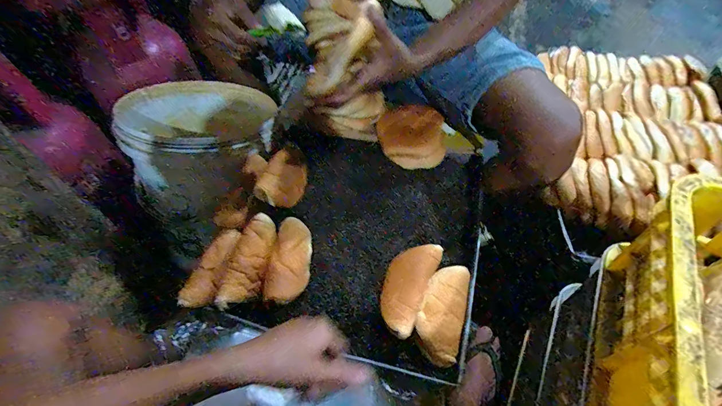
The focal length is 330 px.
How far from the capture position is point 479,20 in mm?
601

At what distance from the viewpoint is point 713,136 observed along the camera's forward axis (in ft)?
2.390

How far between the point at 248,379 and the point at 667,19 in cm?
258.3

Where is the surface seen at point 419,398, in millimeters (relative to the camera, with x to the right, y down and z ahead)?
(87, 294, 491)

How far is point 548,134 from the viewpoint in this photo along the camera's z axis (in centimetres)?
59.5

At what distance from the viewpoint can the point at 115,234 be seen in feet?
1.716

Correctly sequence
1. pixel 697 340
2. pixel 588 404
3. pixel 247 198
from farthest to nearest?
1. pixel 247 198
2. pixel 588 404
3. pixel 697 340

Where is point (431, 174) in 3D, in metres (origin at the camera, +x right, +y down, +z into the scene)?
(0.144, -0.059, 0.665)

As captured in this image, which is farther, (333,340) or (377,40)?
(377,40)

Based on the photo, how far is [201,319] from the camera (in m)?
0.516

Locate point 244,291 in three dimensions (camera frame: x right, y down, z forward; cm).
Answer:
(-18.6, 14.1, 52.3)

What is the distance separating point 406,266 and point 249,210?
296 mm

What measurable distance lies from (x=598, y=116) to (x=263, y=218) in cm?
78.5

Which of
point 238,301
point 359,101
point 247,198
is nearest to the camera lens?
point 238,301

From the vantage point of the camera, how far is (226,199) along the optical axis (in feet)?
1.878

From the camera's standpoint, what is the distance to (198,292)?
51.7 centimetres

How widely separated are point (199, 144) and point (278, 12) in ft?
0.873

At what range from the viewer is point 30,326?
1.422 feet

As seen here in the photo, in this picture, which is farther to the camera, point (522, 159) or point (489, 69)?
point (522, 159)

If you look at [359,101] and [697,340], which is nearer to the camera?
[697,340]

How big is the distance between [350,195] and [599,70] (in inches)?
33.63

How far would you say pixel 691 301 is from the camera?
0.844ft

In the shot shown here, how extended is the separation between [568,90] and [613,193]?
1.345 ft
